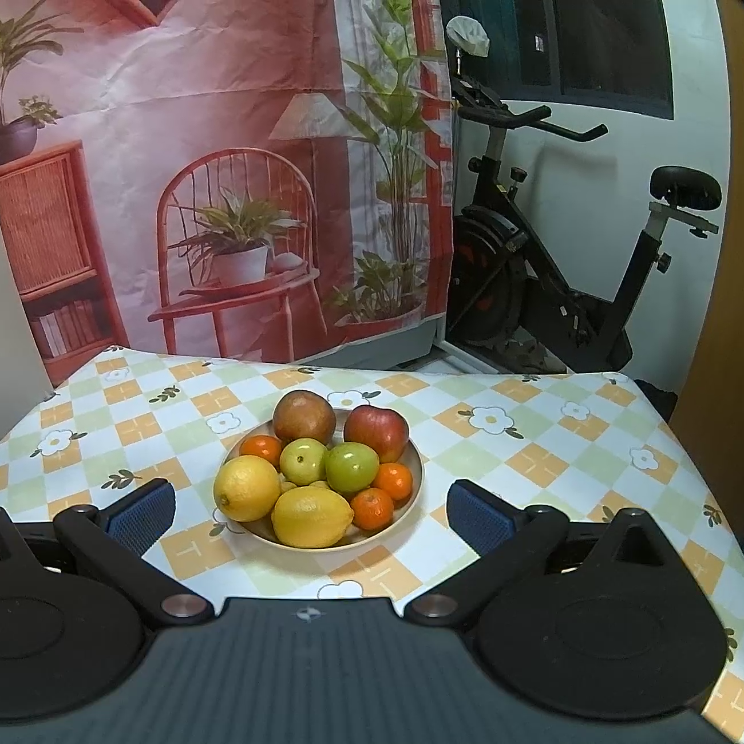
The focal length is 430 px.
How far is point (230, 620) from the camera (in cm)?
5.3
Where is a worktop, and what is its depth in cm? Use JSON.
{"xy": [541, 457], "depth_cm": 41.0}
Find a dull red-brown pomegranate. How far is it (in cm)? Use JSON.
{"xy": [303, 416], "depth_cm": 42.2}
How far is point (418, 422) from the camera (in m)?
0.488
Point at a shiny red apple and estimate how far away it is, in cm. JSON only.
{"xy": [375, 431], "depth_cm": 39.2}
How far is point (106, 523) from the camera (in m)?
0.091
